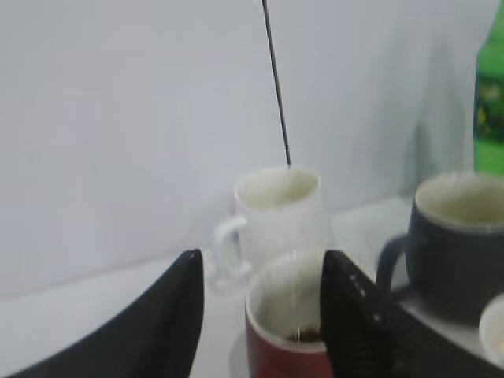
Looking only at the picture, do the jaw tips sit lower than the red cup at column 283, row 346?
No.

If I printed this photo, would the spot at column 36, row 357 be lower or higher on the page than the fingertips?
The spot at column 36, row 357 is lower in the photo.

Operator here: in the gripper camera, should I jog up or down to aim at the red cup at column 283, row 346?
Move down in the image.

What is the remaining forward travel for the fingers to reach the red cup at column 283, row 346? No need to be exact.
0.05m forward.

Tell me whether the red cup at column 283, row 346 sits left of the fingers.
No.

